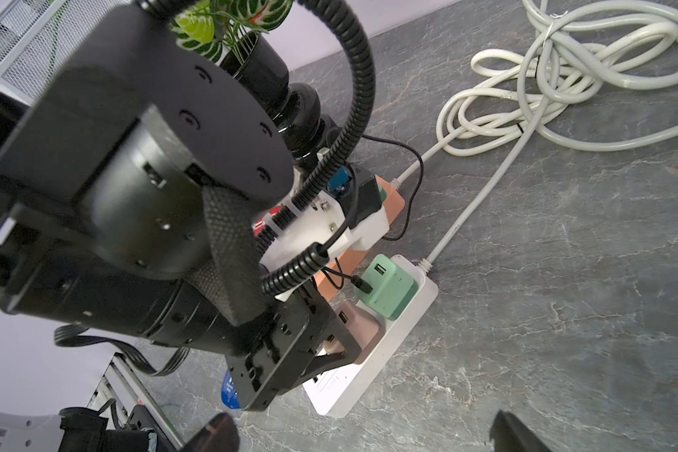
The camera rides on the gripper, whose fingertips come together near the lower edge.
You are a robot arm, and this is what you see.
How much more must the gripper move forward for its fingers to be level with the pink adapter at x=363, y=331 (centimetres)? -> 14.1 centimetres.
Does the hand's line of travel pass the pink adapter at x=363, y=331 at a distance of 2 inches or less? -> No.
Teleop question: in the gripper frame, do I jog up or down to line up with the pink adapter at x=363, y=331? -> Down.
